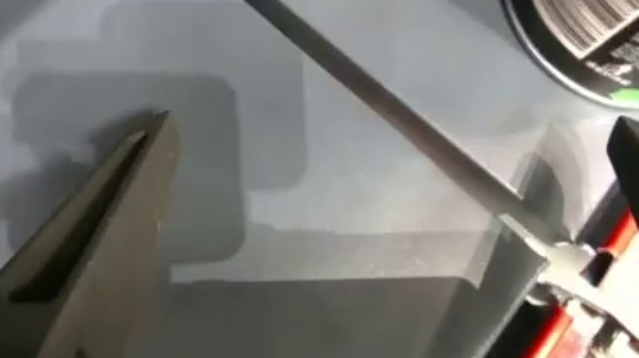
Q: From the camera, how far is the point at (221, 65)?
A) 140 millimetres
B) 291 millimetres
A: A
Q: Tell me the distance from the viewpoint to the point at (85, 335).
A) 43 millimetres
B) 85 millimetres
A: B
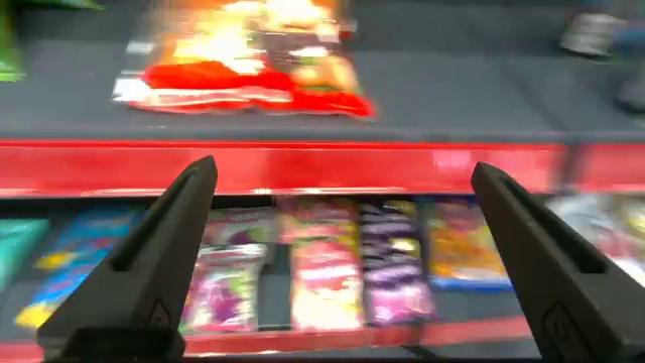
Q: From the camera, how far is the point at (240, 348)?
A) 775 millimetres
B) 552 millimetres
A: B
Q: Tell me the distance from the viewpoint to the point at (250, 344).
A) 977 millimetres
B) 552 millimetres
A: B
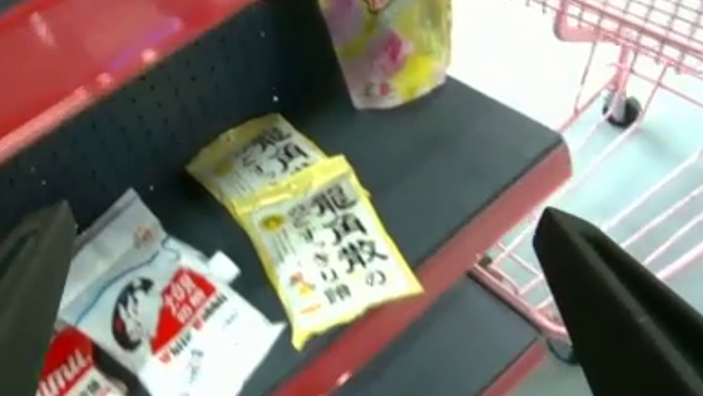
Q: From the camera, how far is the point at (349, 389)?
A) 957 millimetres
B) 450 millimetres
A: A
Q: Tell me the distance from the viewpoint to the point at (650, 232).
A) 2467 millimetres
B) 587 millimetres
C) 286 millimetres
D) 1203 millimetres
A: D
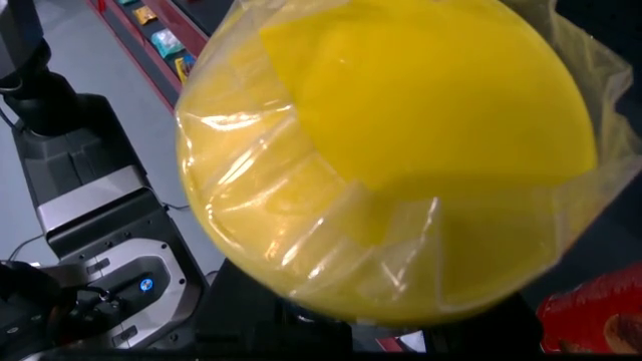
Q: From the camera, how far is the point at (104, 222)?
A) 473 millimetres
B) 241 millimetres
A: A
Q: Tell me the distance from the viewpoint to the point at (122, 168).
A) 792 millimetres
B) 1232 millimetres
C) 1918 millimetres
D) 509 millimetres
A: D
